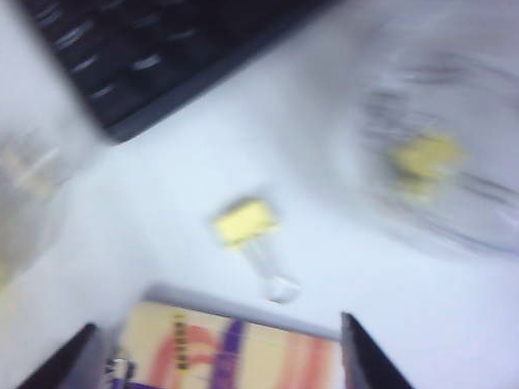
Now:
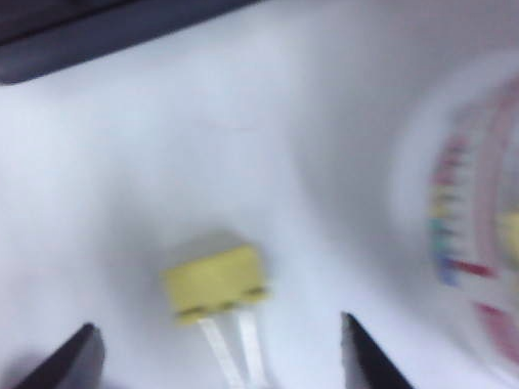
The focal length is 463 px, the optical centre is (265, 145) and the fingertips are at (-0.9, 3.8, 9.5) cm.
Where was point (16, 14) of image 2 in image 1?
[122, 105]
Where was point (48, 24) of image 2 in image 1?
[137, 106]
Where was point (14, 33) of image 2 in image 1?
[122, 114]
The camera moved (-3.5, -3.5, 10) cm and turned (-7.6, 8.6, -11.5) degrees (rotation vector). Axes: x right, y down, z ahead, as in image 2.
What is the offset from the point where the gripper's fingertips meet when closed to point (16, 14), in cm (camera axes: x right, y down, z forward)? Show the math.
In image 1: (122, 105)
Lens distortion: small
Without the rotation = (122, 105) rotated by (7.6, -8.6, 11.5) degrees = (56, 0)
Shift in x = 56 − 16 = 40 px
Pixels from centre = 56 − 265 = -209 px
Depth = (focal length × move right − pixels from centre × move ahead) / shift = (463 × (-3.5) − (-209) × 10) / 40 = (-1620.5 − (-2090)) / 40 = 469.5 / 40 = 11.7 cm
Right of the camera = (x − centre x) × depth / focal length = (16 − 265) × 11.7 / 463 = -6.3 cm
Down from the camera = (y − centre y) × depth / focal length = (14 − 145) × 11.7 / 463 = -3.3 cm
From the fingertips = (right, down, depth) − fingertips = (-6.3, -3.3, 11.7) − (-0.9, 3.8, 9.5) = (-5.4, -7.1, 2.2) cm
Between the fingers? no
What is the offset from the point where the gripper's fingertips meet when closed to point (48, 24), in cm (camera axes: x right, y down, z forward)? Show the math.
In image 1: (137, 106)
Lens distortion: small
Without the rotation = (137, 106) rotated by (7.6, -8.6, 11.5) degrees = (72, 5)
Shift in x = 72 − 48 = 24 px
Pixels from centre = 72 − 265 = -193 px
Depth = (focal length × move right − pixels from centre × move ahead) / shift = (463 × (-3.5) − (-193) × 10) / 24 = (-1620.5 − (-1930)) / 24 = 309.5 / 24 = 12.9 cm
Right of the camera = (x − centre x) × depth / focal length = (48 − 265) × 12.9 / 463 = -6.0 cm
Down from the camera = (y − centre y) × depth / focal length = (24 − 145) × 12.9 / 463 = -3.4 cm
From the fingertips = (right, down, depth) − fingertips = (-6.0, -3.4, 12.9) − (-0.9, 3.8, 9.5) = (-5.1, -7.2, 3.4) cm
Between the fingers? no
